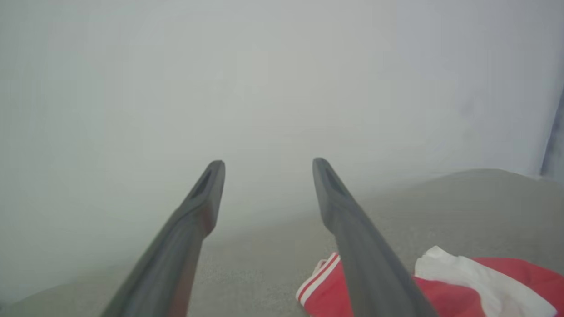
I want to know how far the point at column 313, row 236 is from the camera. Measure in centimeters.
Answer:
About 39.2 cm
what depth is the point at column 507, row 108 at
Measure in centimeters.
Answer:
About 64.6 cm
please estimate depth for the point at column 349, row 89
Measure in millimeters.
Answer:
About 528 mm
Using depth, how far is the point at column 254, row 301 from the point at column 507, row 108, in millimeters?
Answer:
About 877 mm
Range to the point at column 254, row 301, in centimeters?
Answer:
About 28.3 cm
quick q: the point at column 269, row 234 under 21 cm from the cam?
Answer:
Nope
